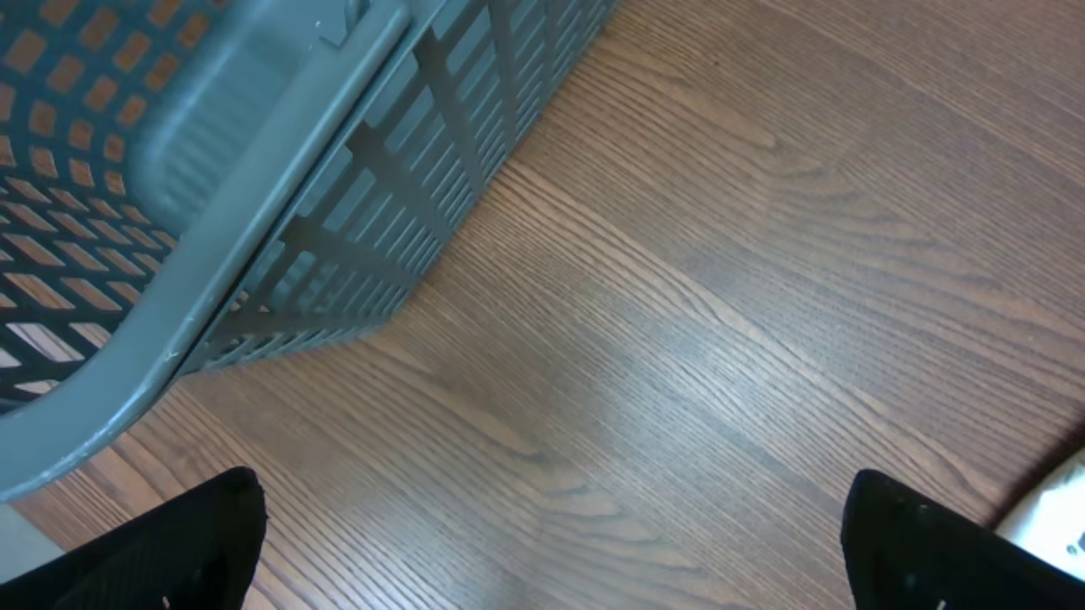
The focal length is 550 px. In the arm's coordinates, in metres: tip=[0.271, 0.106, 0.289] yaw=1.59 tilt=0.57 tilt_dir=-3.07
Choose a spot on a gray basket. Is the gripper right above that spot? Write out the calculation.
Gray basket: at (243, 187)
Where the gripper would land: (555, 404)
Offset right in the picture ~ -0.078 m
Offset up in the picture ~ 0.068 m
Picture right, in the arm's axes = (cos(yaw), sin(yaw)) = (cos(1.59), sin(1.59)) = (-0.019, 1.000)
Picture up, in the arm's axes = (-sin(yaw), cos(yaw)) = (-1.000, -0.019)
Move = offset right * picture right + offset up * picture up = -0.078 * (-0.019, 1.000) + 0.068 * (-1.000, -0.019) = (-0.067, -0.079) m
Target = tip + move = (0.271, 0.106) + (-0.067, -0.079) = (0.204, 0.027) m
Length of the move = sqrt((-0.067)**2 + (-0.079)**2) = 0.104 m
Lined up (within 0.02 m)? 0.104 >= 0.02, so no
